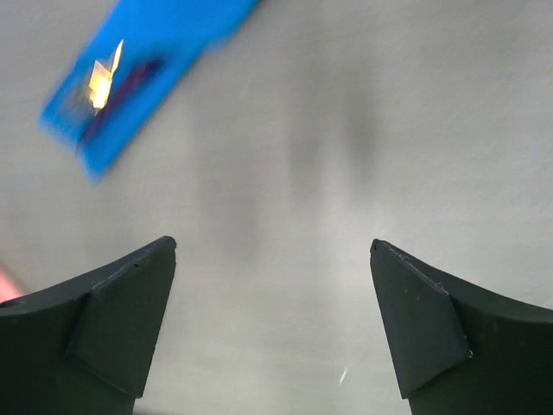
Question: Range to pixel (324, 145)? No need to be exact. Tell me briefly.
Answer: Pixel (324, 145) has a depth from the camera of 27 centimeters.

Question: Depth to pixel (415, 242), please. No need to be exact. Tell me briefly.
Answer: The camera is separated from pixel (415, 242) by 27 centimeters.

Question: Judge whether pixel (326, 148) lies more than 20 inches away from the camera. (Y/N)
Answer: N

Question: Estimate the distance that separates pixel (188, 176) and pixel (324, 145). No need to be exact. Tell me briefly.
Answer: The Euclidean distance from pixel (188, 176) to pixel (324, 145) measures 13 centimeters.

